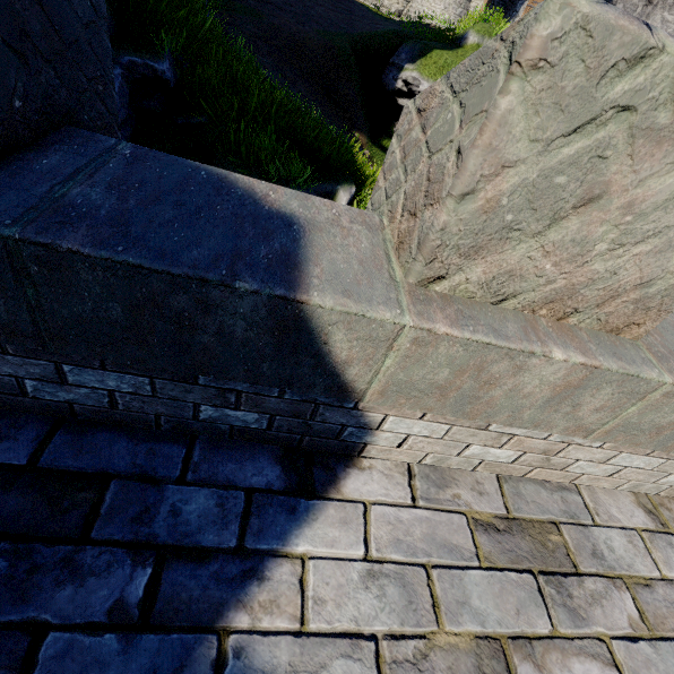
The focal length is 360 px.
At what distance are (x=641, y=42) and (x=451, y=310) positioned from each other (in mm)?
963

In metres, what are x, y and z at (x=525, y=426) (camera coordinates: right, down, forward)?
(1.01, 0.49, 1.93)

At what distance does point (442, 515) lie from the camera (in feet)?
6.64

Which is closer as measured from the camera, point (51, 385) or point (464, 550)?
point (51, 385)

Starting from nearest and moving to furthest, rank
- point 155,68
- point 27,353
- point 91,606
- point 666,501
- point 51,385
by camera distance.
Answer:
point 91,606 < point 27,353 < point 51,385 < point 666,501 < point 155,68

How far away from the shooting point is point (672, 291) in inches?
65.9

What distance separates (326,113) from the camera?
13829mm

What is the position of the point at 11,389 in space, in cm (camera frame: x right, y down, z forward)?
(-148, 24, 164)

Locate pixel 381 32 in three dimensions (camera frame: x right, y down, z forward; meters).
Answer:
(2.08, -14.17, 17.24)

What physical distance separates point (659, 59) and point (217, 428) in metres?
2.19

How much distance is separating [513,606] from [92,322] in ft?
7.60

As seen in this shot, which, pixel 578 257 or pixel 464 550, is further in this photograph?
pixel 464 550

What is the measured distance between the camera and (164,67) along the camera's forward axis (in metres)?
6.23

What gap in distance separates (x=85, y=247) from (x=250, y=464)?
1265 mm

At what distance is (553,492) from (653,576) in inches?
26.7

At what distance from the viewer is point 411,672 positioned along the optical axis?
4.88 feet

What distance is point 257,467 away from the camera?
6.26ft

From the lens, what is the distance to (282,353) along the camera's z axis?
1.50 meters

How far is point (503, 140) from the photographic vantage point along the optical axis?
1.22 m

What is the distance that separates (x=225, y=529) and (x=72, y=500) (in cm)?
68

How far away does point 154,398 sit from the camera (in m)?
1.71

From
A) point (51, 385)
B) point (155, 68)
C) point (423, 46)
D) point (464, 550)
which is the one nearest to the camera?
point (51, 385)
